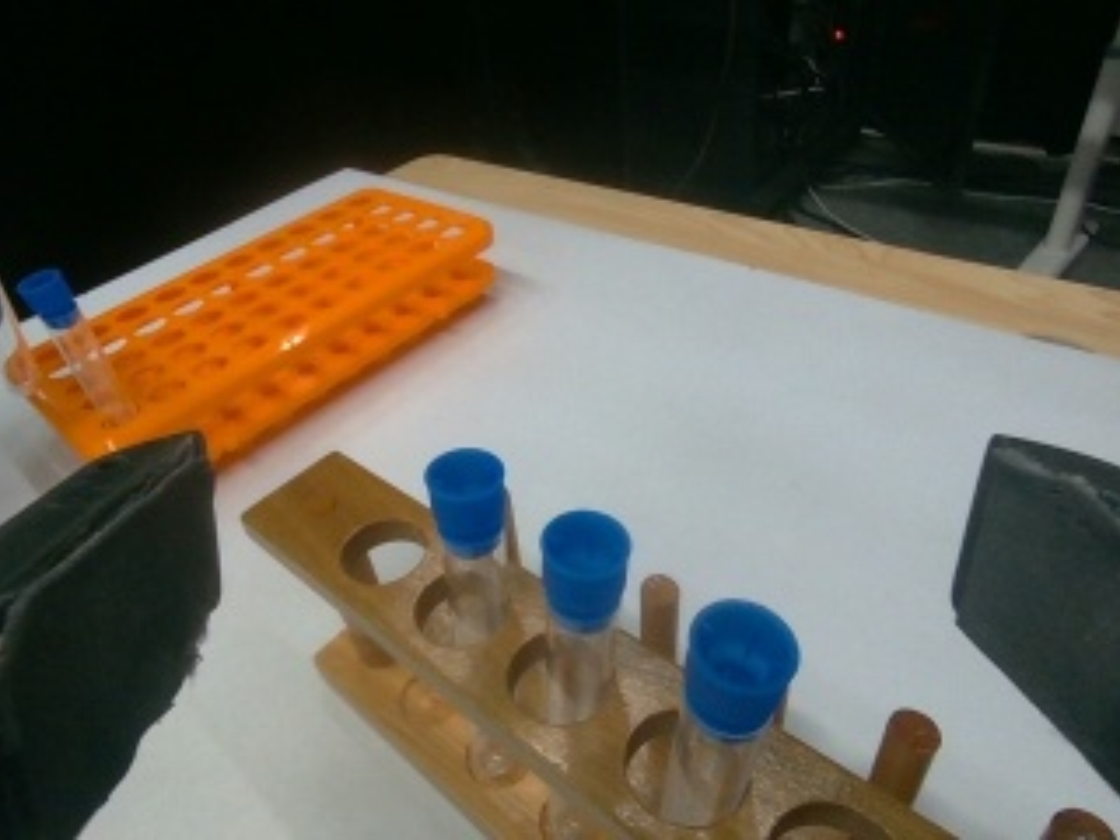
In image terms, the vertical direction the orange rack seen at (288, 316) must move to reach the blue-capped tube seen at (740, 638) is down.
Judged by distance to the camera, the orange rack seen at (288, 316) versus the blue-capped tube seen at (740, 638) is farther.
The direction the orange rack seen at (288, 316) must move sideways to be horizontally centred in the image is right.
Left/right direction to push the orange rack seen at (288, 316) to the blue-capped tube seen at (740, 638): right.
The orange rack seen at (288, 316) is the target; the vertical direction the blue cap seen at (586, 540) needs to travel in the image is up.
For the orange rack seen at (288, 316) to get to the blue cap seen at (586, 540), it must be dragged across the image to the right.
